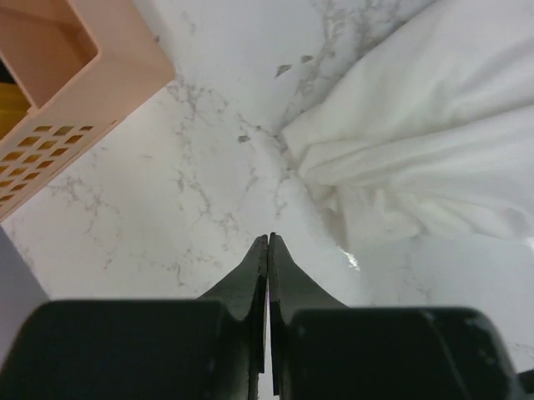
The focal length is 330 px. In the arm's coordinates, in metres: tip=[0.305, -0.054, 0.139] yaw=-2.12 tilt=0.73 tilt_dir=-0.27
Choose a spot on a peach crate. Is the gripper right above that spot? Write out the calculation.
Peach crate: at (51, 83)
Going straight down, the gripper lands at: (307, 195)
Offset right in the picture ~ -0.167 m
Offset up in the picture ~ 0.084 m
Picture right, in the arm's axes = (cos(yaw), sin(yaw)) = (cos(-2.12), sin(-2.12)) = (-0.522, -0.853)
Picture up, in the arm's axes = (-sin(yaw), cos(yaw)) = (0.853, -0.522)
Move = offset right * picture right + offset up * picture up = -0.167 * (-0.522, -0.853) + 0.084 * (0.853, -0.522) = (0.159, 0.099) m
Target = tip + move = (0.305, -0.054) + (0.159, 0.099) = (0.464, 0.045) m
Length of the move = sqrt(0.159**2 + 0.099**2) = 0.187 m
Lined up (within 0.02 m)? 0.187 >= 0.02, so no
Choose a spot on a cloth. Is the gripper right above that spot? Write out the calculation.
Cloth: at (434, 142)
Going straight down, the gripper lands at: (307, 195)
Offset right in the picture ~ 0.089 m
Offset up in the picture ~ 0.044 m
Picture right, in the arm's axes = (cos(yaw), sin(yaw)) = (cos(-2.12), sin(-2.12)) = (-0.522, -0.853)
Picture up, in the arm's axes = (-sin(yaw), cos(yaw)) = (0.853, -0.522)
Move = offset right * picture right + offset up * picture up = 0.089 * (-0.522, -0.853) + 0.044 * (0.853, -0.522) = (-0.009, -0.099) m
Target = tip + move = (0.305, -0.054) + (-0.009, -0.099) = (0.296, -0.153) m
Length of the move = sqrt((-0.009)**2 + (-0.099)**2) = 0.099 m
Lined up (within 0.02 m)? 0.099 >= 0.02, so no
